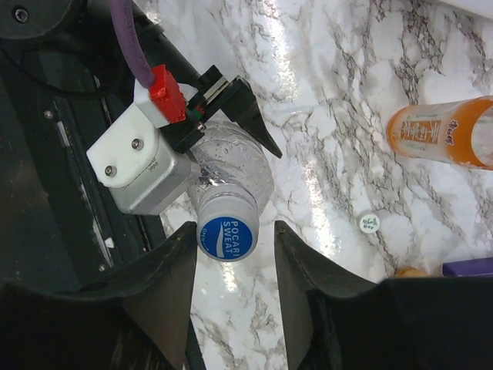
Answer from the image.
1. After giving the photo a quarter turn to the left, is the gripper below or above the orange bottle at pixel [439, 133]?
Below.
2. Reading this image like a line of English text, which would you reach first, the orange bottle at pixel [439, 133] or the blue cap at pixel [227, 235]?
The blue cap.
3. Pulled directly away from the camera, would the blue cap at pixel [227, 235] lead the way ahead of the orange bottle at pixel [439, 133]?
No.
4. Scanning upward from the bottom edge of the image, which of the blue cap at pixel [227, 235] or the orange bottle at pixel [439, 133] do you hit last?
The orange bottle.
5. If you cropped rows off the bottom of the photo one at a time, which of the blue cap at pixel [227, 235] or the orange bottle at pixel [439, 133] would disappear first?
The blue cap.
